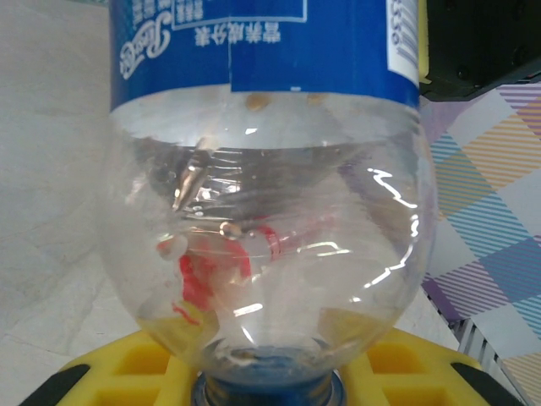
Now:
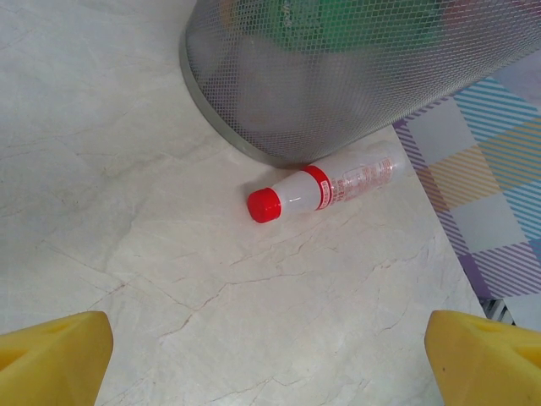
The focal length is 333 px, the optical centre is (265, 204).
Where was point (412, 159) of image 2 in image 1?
[364, 198]
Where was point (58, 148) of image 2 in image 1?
[20, 243]
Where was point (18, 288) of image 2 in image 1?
out of view
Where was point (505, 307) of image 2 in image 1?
[473, 325]
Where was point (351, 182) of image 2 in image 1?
[298, 233]
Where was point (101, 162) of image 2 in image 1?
[62, 250]
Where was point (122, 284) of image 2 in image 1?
hidden
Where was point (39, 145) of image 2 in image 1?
[1, 243]
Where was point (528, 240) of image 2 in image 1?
[478, 259]
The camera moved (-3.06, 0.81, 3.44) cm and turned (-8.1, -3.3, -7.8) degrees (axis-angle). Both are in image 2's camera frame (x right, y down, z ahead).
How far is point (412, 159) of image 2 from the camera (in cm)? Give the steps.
Match in image 1: (364, 198)
Lens distortion: small
Corrected for the turn = (364, 198) rotated by (8.1, 3.3, 7.8) degrees = (389, 165)
Shift in x = 389 - 412 = -23 px
Pixels from centre = 389 - 265 = 124 px
Depth = (focal length · move right - pixels from centre · move ahead) / shift = (333 · (-3.06) - 124 · 3.44) / (-23) = (-1018.98 - 426.56) / (-23) = -1445.54 / (-23) = 62.8 cm
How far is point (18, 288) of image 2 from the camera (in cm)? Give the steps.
Match in image 1: out of view, so can't triangulate
Depth ≈ 19.6 cm
